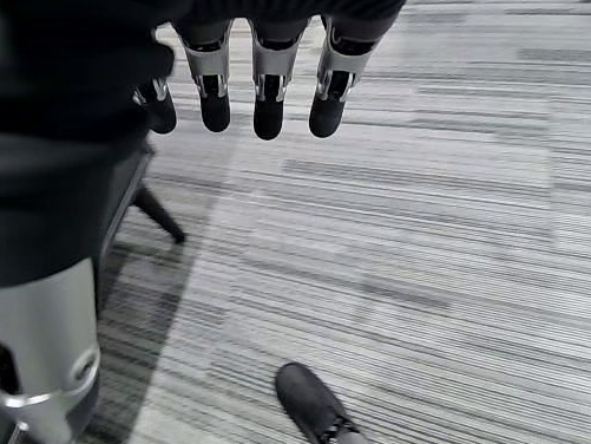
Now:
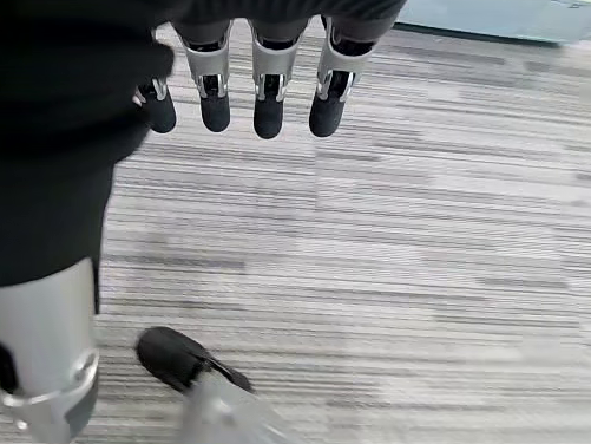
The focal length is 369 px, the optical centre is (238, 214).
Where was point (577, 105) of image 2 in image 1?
out of view
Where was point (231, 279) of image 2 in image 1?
[433, 320]
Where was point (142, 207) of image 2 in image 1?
[333, 225]
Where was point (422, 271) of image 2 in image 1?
out of view
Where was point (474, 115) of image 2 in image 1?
out of view
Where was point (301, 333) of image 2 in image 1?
[522, 403]
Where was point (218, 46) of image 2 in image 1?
on the gripper
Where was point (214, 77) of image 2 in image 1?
on the gripper
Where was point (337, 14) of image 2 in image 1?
on the gripper
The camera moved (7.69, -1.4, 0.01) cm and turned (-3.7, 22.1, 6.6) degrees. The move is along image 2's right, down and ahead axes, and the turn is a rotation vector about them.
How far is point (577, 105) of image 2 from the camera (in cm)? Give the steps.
Same point in image 1: out of view, so can't triangulate
Estimated depth ≈ 79.6 cm
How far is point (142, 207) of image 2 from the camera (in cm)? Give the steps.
Same point in image 1: (333, 225)
Lens distortion: small
Corrected for the turn = (333, 225) rotated by (3.7, -22.1, -6.6) degrees = (188, 198)
Disparity in x = 188 - 142 = 46 px
Pixels from centre = 188 - 238 = -50 px
Depth = (focal length × move right - pixels from centre × move ahead) / disparity = (369 × 7.69 - (-50) × 0.01) / 46 = (2837.61 - (-0.5)) / 46 = 2838.11 / 46 = 61.7 cm
